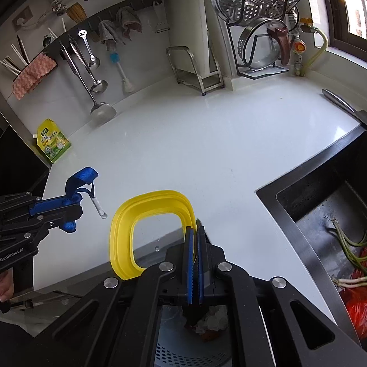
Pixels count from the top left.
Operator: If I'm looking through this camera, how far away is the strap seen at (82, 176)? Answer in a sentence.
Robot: Relative to the camera, the strap seen at (82, 176) sits at a depth of 5.4 inches.
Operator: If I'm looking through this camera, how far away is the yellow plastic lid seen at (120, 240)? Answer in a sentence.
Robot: Relative to the camera, the yellow plastic lid seen at (120, 240) sits at a depth of 5.2 inches.
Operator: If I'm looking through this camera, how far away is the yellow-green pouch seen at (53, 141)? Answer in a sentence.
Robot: Relative to the camera, the yellow-green pouch seen at (53, 141) sits at a depth of 22.5 inches.
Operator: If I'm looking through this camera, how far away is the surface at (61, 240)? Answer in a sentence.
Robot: Relative to the camera, the surface at (61, 240) sits at a depth of 12.7 inches.
